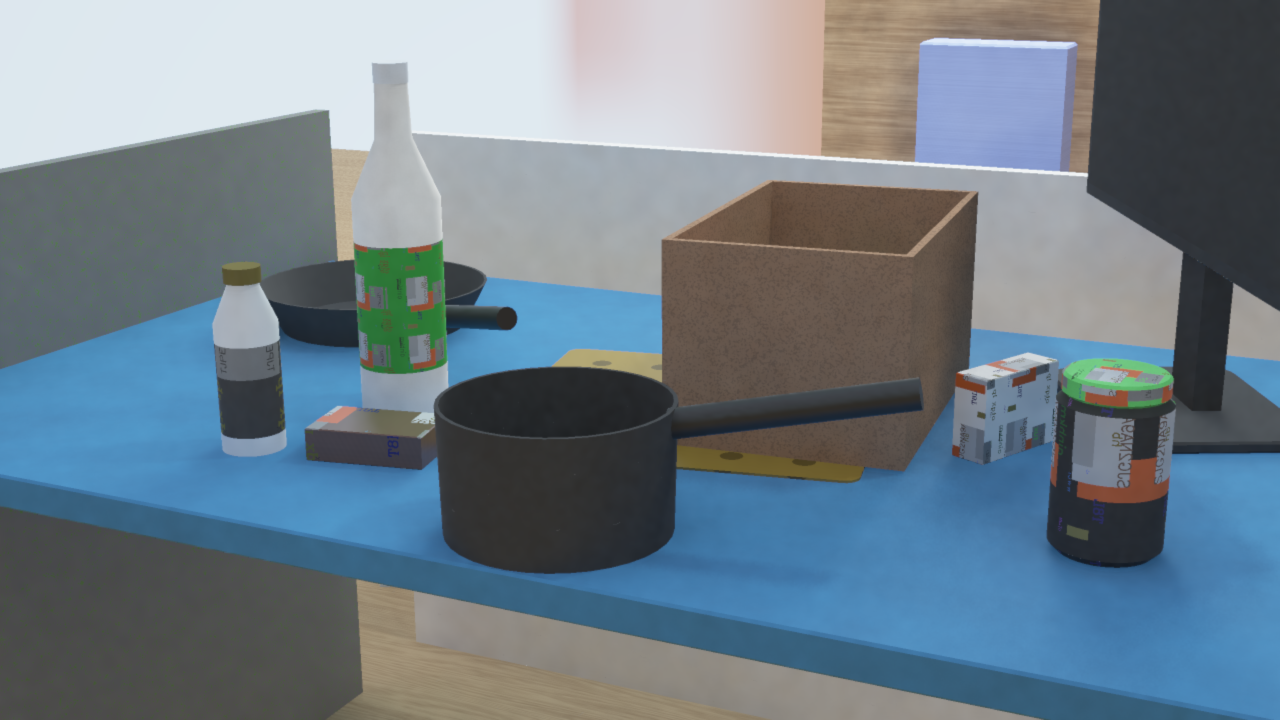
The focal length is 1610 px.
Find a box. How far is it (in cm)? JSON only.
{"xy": [373, 438], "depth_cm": 126.6}
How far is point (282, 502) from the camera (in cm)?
119.7
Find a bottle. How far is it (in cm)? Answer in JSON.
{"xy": [248, 365], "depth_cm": 127.6}
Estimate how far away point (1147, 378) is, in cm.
105.4
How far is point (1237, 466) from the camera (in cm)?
126.2
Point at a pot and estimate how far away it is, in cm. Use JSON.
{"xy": [594, 476], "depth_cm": 105.2}
